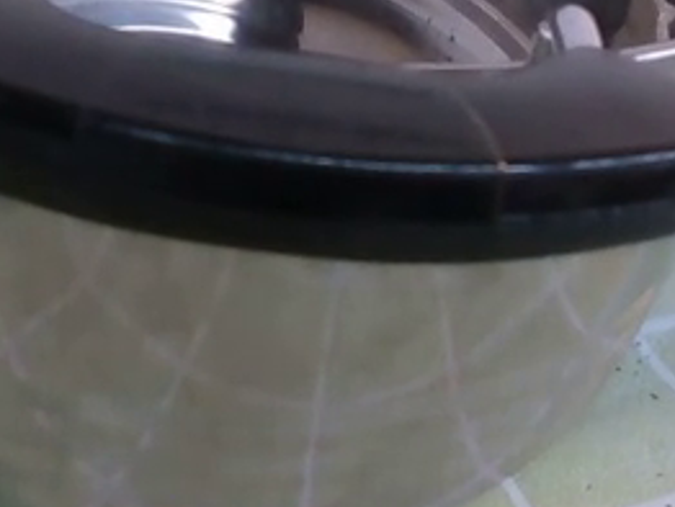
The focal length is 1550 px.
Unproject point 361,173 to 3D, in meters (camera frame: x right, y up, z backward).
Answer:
(0.002, 0.007, -0.132)

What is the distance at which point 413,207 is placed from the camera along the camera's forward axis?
5.29 inches

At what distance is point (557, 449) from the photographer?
32.1 centimetres

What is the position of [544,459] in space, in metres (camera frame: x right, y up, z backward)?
(0.042, -0.042, -0.318)

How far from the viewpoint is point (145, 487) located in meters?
0.252

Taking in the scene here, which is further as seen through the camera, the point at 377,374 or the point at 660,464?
the point at 660,464

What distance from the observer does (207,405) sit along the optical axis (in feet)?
0.769

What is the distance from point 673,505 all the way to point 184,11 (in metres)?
0.171

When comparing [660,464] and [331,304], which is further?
[660,464]

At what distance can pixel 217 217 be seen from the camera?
134 mm

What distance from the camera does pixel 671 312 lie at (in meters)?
0.356

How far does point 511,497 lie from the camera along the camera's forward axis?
310 millimetres

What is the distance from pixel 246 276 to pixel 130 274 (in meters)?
0.016

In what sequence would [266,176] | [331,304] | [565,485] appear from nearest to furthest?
[266,176] → [331,304] → [565,485]

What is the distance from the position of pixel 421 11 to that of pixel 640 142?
0.259 meters

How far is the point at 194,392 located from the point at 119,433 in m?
0.017

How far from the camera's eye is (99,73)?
0.438 ft

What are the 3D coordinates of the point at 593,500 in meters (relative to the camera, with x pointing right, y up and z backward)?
(0.051, -0.050, -0.313)

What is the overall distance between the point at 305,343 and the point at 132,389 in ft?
0.092

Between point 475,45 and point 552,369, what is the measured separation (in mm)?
143

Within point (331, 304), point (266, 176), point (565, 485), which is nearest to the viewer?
point (266, 176)

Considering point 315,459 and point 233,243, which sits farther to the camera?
point 315,459

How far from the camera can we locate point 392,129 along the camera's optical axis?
135mm
